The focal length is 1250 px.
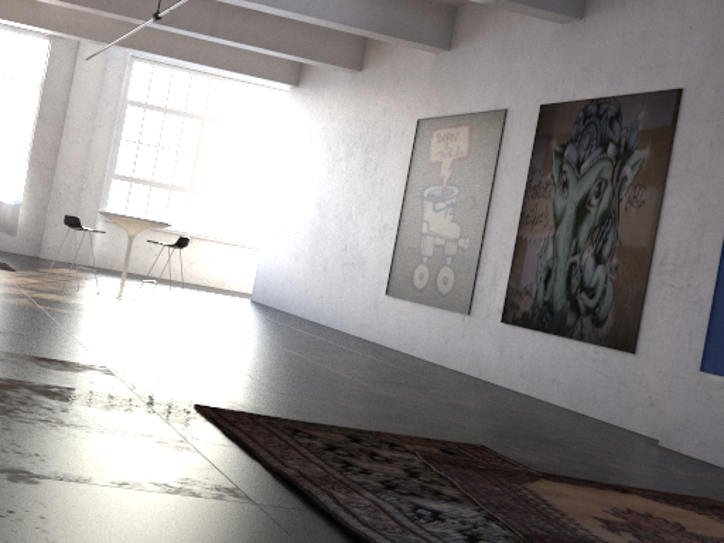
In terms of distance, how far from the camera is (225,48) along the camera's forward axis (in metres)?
19.2

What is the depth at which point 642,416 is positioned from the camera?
31.9 ft

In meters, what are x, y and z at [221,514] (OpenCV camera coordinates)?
(-0.46, 0.78, 4.05)

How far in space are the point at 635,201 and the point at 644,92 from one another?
0.92 meters

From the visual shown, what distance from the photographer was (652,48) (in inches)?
411

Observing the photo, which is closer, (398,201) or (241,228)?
(398,201)

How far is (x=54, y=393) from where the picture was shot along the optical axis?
5.94m

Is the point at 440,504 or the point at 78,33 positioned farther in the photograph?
the point at 78,33

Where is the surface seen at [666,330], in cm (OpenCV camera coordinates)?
(229, 44, 963)

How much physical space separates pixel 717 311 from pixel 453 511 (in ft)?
14.9

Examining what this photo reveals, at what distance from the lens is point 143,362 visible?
802 cm

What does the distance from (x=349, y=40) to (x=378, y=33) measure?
2.98 metres

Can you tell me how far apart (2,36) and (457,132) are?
10206 millimetres

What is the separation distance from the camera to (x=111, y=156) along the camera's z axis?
70.9 feet

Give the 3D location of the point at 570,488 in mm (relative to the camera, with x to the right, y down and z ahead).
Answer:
(965, 1006, 5928)

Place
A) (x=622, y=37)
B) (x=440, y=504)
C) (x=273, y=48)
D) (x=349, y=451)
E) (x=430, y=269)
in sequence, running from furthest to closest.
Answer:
(x=273, y=48) > (x=430, y=269) > (x=622, y=37) > (x=349, y=451) > (x=440, y=504)

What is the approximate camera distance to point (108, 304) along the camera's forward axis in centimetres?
1276

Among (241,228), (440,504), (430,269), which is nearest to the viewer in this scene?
(440,504)

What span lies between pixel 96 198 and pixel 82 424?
16659mm

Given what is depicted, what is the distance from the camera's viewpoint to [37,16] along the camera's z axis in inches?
717

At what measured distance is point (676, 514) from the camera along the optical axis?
576cm

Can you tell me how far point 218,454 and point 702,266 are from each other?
492cm

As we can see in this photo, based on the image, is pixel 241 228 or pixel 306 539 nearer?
pixel 306 539
